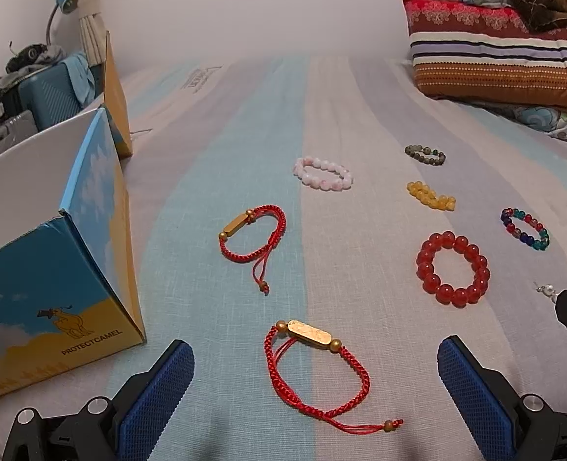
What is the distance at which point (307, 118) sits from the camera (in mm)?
552

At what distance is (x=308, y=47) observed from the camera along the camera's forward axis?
108.9 cm

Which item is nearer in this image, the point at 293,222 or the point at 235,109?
the point at 293,222

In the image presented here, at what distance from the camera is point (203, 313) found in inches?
8.30

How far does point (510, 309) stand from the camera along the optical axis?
18.8 centimetres

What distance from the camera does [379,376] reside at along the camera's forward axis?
0.533 feet

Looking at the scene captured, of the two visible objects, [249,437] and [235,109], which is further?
[235,109]

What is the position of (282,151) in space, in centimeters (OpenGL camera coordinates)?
(-0.2, 11.2, -41.7)

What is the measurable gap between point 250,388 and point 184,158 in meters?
0.35

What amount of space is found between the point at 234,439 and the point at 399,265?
0.590ft

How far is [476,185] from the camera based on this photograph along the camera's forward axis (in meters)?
0.33

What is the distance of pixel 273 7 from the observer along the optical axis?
99.0 centimetres

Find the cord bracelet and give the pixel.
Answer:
(318,370)

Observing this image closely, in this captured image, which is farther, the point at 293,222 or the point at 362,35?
the point at 362,35

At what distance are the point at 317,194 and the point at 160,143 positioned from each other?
13.41 inches

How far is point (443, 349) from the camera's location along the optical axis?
0.311ft

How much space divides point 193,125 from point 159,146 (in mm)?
116

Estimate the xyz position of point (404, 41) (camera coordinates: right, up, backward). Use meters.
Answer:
(0.486, 0.827, -1.032)
